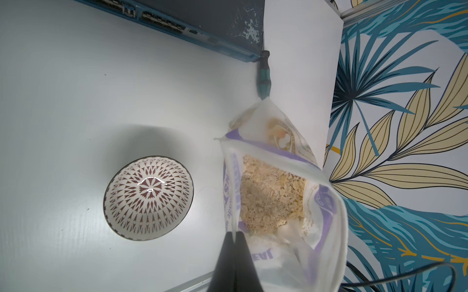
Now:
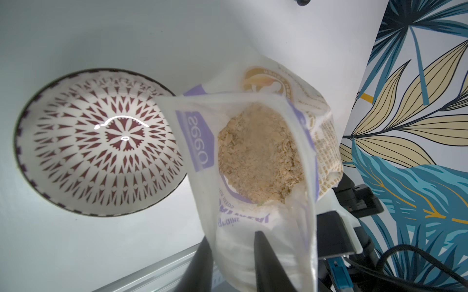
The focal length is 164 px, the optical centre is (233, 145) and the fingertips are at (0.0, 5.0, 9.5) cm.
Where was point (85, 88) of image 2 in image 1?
[137, 164]
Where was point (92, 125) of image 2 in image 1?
[134, 183]
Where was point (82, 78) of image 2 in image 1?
[138, 161]
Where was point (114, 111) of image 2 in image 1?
[146, 174]
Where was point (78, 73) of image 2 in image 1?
[137, 160]
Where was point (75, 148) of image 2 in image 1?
[123, 197]
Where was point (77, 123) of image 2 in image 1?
[126, 182]
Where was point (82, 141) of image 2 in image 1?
[126, 192]
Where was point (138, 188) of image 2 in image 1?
[155, 223]
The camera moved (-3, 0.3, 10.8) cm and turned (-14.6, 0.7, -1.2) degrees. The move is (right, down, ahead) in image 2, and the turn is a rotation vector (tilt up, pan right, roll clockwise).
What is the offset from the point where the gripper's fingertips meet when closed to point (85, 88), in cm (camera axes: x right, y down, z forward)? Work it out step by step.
Same point in image 1: (137, 164)
Lens distortion: small
With the camera's turn undone = (137, 164) rotated by (14.6, -0.7, 1.2) degrees = (134, 120)
Shift in x = 134 − 85 = 49 px
Pixels from centre = 134 − 233 = -99 px
Depth = (focal length × move right − pixels from centre × move ahead) / shift = (164 × (-3) − (-99) × 10.8) / 49 = (-492 − (-1069.2)) / 49 = 577.2 / 49 = 11.8 cm
Right of the camera ≈ -10.7 cm
Down from the camera ≈ -3.8 cm
From the fingertips = (right, down, depth) − fingertips = (-10.7, -3.8, 11.8) − (0.0, 5.0, 9.5) = (-10.7, -8.8, 2.3) cm
Between the fingers? no
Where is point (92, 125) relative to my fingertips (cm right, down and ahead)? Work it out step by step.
Same point in image 1: (134, 183)
Lens distortion: small
With the camera's turn undone = (134, 183) rotated by (14.6, -0.7, 1.2) degrees = (133, 139)
Shift in x = 133 − 92 = 41 px
Pixels from centre = 133 − 233 = -100 px
Depth = (focal length × move right − pixels from centre × move ahead) / shift = (164 × (-3) − (-100) × 10.8) / 41 = (-492 − (-1080)) / 41 = 588 / 41 = 14.3 cm
Right of the camera = (x − centre x) × depth / focal length = (92 − 233) × 14.3 / 164 = -12.3 cm
Down from the camera = (y − centre y) × depth / focal length = (125 − 145) × 14.3 / 164 = -1.7 cm
From the fingertips = (right, down, depth) − fingertips = (-12.3, -1.7, 14.3) − (0.0, 5.0, 9.5) = (-12.3, -6.7, 4.8) cm
Between the fingers? no
